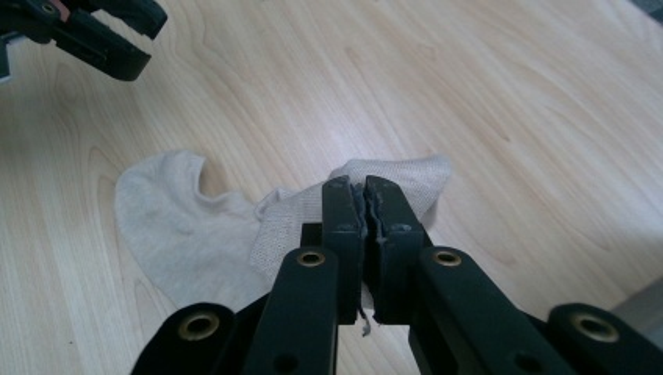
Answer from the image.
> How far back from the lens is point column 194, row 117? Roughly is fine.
About 274mm.
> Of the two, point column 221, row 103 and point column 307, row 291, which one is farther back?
Point column 221, row 103 is farther.
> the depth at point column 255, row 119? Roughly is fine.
Somewhere near 271mm.
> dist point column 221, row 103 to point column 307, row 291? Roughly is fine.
Somewhere around 247mm.
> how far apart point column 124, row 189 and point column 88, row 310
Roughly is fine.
Roughly 83mm in a straight line.
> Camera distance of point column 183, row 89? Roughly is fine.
Point column 183, row 89 sits about 284mm away.
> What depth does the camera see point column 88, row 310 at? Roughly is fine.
About 222mm.
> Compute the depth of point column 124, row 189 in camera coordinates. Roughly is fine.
The camera is 246mm from point column 124, row 189.
